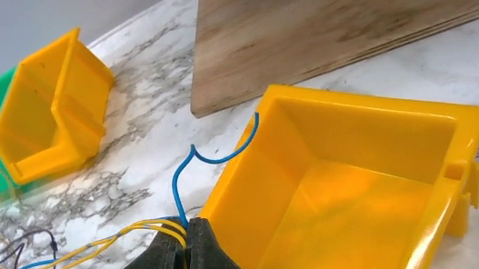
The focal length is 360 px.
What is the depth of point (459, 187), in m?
0.15
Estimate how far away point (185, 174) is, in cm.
34.7
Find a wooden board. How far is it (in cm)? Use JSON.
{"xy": [280, 22], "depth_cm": 35.3}
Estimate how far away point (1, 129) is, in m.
0.45
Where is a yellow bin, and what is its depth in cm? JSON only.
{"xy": [344, 192], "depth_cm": 25.4}
